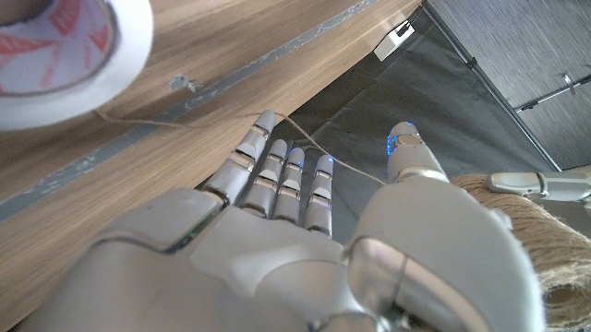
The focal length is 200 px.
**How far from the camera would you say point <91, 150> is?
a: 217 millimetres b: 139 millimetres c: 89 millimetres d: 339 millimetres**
b

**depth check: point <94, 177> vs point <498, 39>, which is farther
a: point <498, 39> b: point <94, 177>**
a

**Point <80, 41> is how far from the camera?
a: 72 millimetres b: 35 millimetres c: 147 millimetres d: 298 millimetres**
a

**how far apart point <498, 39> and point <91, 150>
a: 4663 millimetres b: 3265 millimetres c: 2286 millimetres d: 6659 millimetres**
c

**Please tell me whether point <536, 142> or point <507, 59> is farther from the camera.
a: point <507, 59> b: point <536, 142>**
a

